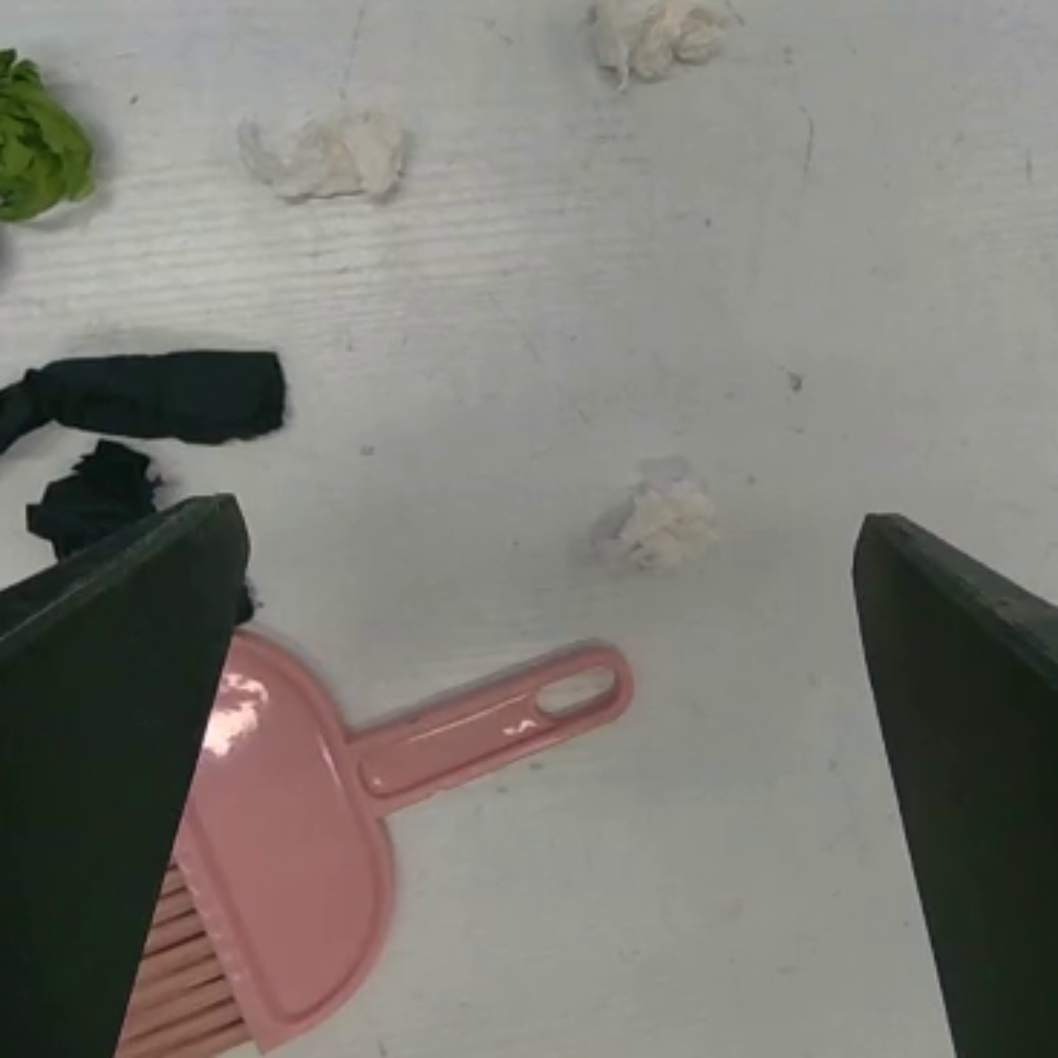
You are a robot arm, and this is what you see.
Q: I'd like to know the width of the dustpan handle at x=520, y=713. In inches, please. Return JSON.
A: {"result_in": 0.9}
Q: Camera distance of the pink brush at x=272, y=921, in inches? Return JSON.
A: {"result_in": 12.3}
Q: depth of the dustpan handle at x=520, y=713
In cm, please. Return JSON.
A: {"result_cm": 31.9}
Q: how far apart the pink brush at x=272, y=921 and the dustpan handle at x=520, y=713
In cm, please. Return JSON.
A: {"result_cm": 8.9}
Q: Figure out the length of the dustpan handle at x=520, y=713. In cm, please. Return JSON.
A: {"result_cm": 8.0}
